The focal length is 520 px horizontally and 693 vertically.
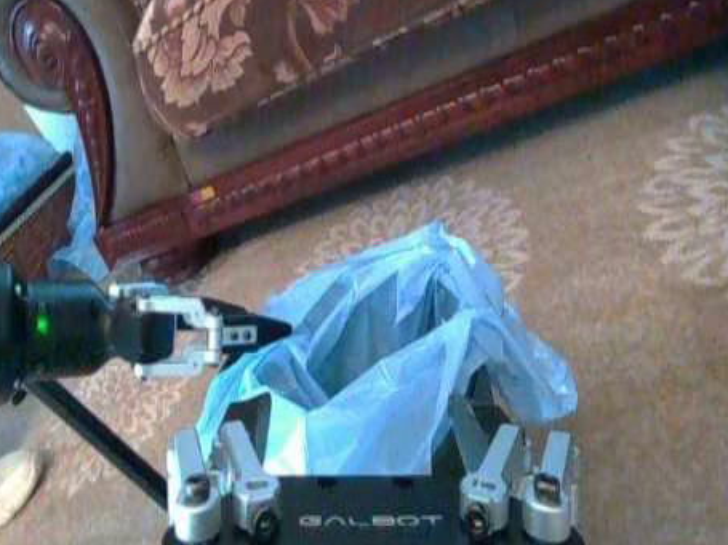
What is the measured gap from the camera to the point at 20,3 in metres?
0.912

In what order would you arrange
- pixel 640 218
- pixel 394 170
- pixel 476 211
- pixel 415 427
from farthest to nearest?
pixel 394 170 > pixel 476 211 > pixel 640 218 > pixel 415 427

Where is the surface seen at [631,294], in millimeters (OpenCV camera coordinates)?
(338, 21, 687)

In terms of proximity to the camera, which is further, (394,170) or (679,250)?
(394,170)

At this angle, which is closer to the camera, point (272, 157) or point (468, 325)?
point (468, 325)

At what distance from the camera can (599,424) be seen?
58.6 cm

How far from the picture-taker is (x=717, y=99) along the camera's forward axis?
87.0 cm

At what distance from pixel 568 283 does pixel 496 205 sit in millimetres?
212

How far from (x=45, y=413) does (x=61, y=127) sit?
2.682 ft

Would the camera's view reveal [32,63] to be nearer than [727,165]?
No

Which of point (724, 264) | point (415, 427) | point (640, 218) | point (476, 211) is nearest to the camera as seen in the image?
point (415, 427)

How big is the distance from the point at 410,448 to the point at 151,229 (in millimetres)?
946

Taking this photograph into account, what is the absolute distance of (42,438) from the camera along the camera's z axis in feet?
3.204

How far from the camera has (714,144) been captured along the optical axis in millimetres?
808

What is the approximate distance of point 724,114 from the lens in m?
0.842

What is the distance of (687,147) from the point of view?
0.828 m

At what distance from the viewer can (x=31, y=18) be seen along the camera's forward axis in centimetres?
92.1

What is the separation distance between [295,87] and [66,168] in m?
1.067

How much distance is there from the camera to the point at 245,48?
84.1cm

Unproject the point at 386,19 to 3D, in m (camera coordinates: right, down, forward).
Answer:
(0.033, -0.292, 0.796)

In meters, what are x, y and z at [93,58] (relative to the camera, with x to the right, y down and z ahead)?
(-0.519, -0.308, 0.950)

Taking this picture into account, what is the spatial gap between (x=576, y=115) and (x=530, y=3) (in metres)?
0.223

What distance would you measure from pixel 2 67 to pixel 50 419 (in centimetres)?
53.3
